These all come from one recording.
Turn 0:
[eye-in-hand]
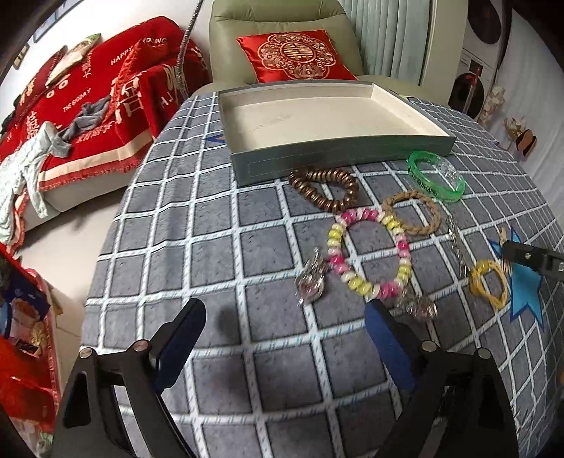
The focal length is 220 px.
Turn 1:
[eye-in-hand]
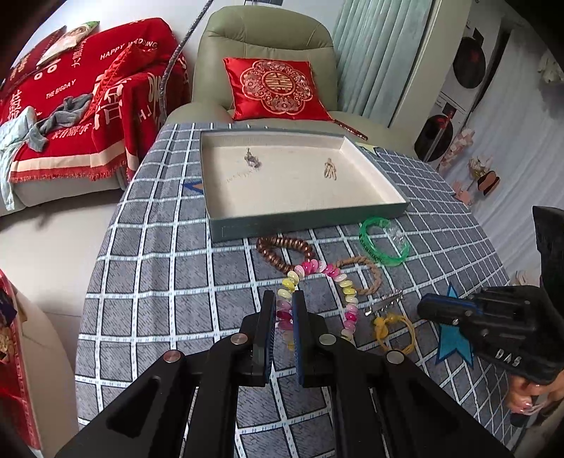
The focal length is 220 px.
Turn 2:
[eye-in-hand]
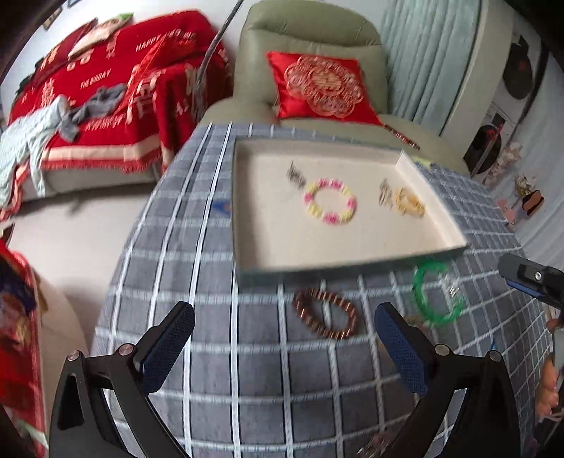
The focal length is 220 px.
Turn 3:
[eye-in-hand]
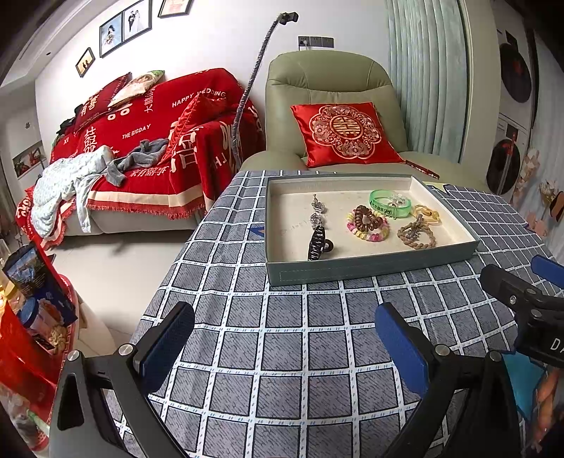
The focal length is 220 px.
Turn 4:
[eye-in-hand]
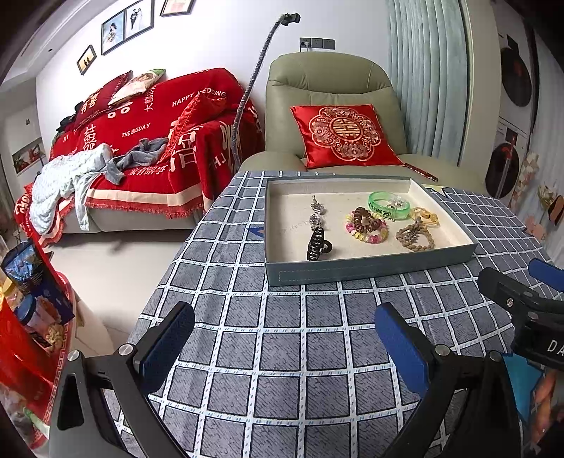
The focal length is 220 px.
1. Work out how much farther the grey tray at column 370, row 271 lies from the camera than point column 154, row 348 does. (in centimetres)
16.0
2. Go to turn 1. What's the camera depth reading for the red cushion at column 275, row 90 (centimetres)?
71.7
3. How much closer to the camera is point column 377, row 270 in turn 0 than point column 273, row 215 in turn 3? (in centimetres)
18.9
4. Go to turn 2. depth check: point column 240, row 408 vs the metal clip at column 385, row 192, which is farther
metal clip at column 385, row 192
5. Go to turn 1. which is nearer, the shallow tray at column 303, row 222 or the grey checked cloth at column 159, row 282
grey checked cloth
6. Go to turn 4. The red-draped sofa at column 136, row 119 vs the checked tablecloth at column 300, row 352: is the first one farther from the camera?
Yes.
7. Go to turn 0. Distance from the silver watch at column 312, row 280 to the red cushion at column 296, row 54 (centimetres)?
89.2
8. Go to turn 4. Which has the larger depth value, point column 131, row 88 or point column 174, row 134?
point column 131, row 88
